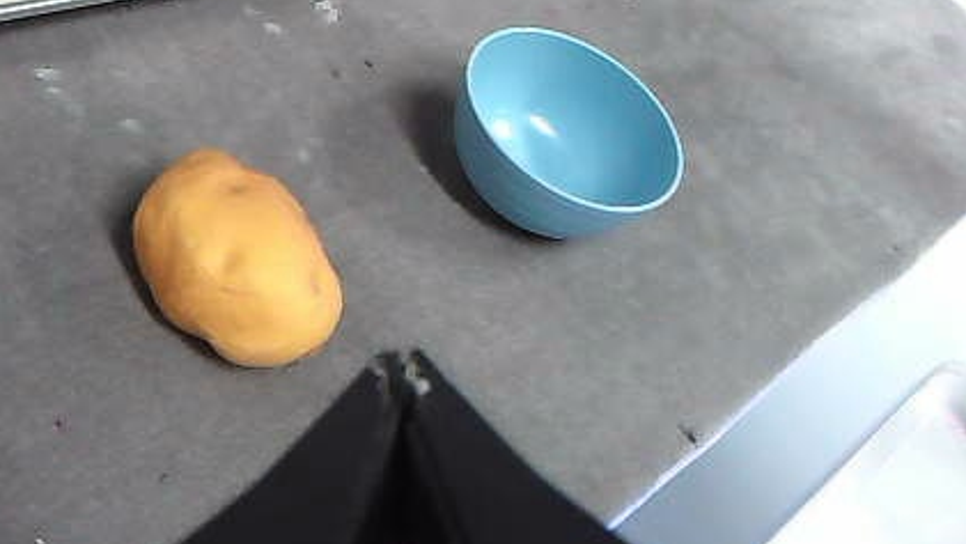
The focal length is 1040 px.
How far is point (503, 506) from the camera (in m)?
0.090
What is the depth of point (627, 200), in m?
0.525
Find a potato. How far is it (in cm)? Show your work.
Location: (232, 260)
Endpoints: (182, 159), (283, 360)
Size in the image = sqrt((283 - 182)**2 + (360 - 159)**2) = 225 px
Physical size ~ 8.8 cm
Depth = focal length * physical size / size in the image = 1040 * 8.8 / 225 = 40.7 cm
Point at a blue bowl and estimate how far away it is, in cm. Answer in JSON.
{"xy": [570, 150], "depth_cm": 56.9}
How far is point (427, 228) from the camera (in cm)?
50.6
